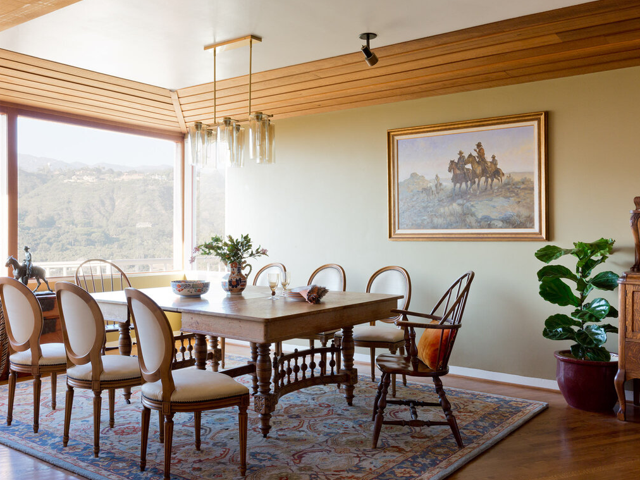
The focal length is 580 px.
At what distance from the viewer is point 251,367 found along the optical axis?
3954 millimetres

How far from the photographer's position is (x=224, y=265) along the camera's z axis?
4229 mm

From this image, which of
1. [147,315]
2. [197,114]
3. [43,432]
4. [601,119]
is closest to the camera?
[147,315]

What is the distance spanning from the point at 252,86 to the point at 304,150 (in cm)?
100

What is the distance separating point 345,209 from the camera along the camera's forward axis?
19.4 feet

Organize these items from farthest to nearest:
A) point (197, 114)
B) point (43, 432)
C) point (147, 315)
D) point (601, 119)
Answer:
point (197, 114)
point (601, 119)
point (43, 432)
point (147, 315)

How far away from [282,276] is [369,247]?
71.9 inches

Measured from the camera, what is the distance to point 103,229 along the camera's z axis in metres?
6.52

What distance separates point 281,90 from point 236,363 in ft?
8.78

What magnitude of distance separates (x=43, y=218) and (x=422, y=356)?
4.38 m

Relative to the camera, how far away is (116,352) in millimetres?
6083

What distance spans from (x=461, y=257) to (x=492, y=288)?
39 cm

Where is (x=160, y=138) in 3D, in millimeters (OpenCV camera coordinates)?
(-1938, -1228, 6996)

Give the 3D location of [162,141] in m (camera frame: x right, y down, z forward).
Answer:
(-1.93, -1.21, 7.09)

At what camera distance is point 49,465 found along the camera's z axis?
309cm

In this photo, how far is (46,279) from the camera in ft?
17.9

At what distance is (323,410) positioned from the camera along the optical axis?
160 inches

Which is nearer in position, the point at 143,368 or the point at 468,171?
the point at 143,368

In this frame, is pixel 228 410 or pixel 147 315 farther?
pixel 228 410

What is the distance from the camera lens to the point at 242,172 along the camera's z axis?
675cm

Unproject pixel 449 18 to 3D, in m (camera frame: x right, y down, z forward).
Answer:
(0.86, -1.47, 3.83)

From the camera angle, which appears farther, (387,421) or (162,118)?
(162,118)

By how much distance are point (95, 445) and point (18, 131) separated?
3.65 meters
